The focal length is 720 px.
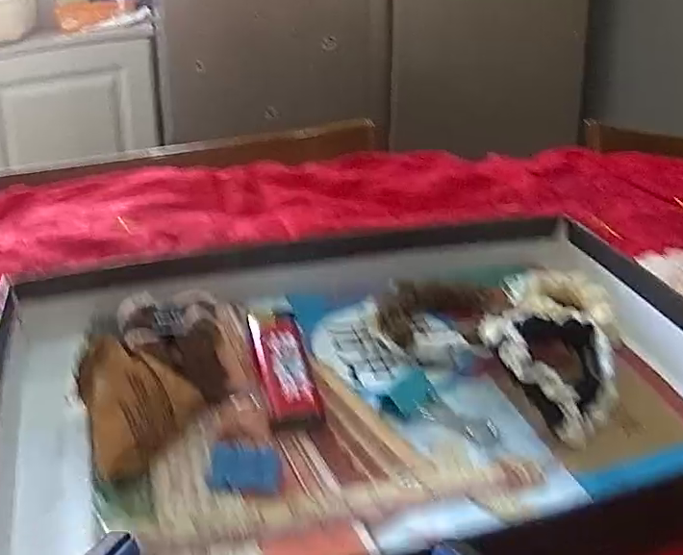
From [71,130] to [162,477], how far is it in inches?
61.45

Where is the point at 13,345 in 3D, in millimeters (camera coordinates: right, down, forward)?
(-155, 29, 314)

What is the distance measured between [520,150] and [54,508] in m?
1.467

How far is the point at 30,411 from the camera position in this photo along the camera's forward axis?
11.57 inches

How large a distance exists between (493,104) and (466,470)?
4.425ft

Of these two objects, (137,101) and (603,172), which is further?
(137,101)

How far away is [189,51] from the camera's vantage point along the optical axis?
130.7cm

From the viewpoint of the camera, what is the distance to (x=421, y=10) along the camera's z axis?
138.5 centimetres

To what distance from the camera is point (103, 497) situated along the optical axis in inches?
9.64

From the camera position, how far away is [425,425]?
29.1 centimetres

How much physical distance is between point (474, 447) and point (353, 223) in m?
0.241

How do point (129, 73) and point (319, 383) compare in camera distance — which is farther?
point (129, 73)

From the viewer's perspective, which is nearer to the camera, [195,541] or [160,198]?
[195,541]

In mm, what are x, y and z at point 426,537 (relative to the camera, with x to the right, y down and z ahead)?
(30, 88, 234)

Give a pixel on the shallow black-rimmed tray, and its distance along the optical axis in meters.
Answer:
(659, 302), 0.347 meters

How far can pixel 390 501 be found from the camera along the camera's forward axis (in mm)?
251

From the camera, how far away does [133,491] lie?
0.815 ft

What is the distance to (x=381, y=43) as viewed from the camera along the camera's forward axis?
54.92 inches
